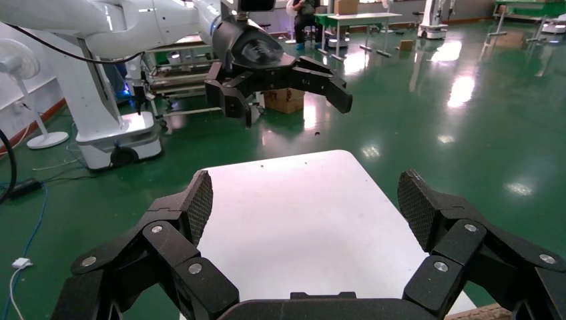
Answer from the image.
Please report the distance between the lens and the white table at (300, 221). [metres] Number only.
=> 0.78
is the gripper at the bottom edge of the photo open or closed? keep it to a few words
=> it's open
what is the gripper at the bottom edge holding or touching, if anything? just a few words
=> nothing
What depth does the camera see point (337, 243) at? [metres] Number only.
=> 0.71
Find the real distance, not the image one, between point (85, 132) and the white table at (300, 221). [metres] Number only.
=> 1.80
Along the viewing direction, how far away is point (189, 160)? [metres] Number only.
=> 2.13
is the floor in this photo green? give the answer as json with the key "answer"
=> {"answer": "yes"}
